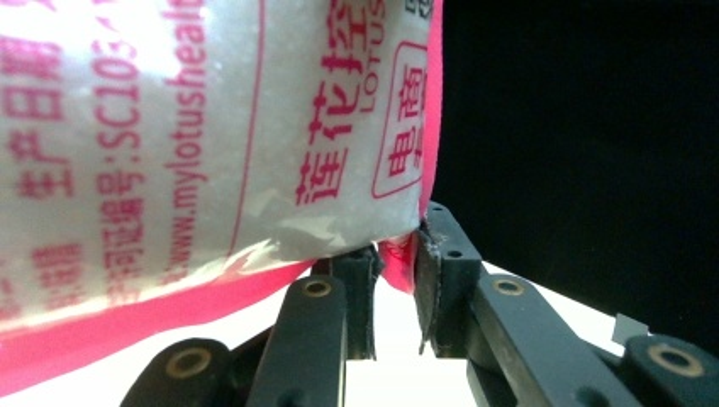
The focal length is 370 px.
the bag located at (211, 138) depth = 5 centimeters.
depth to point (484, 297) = 7 centimeters.
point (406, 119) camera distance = 7 centimeters.
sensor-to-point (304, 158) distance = 6 centimeters.
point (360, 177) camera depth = 7 centimeters.
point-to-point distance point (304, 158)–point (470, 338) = 5 centimeters.
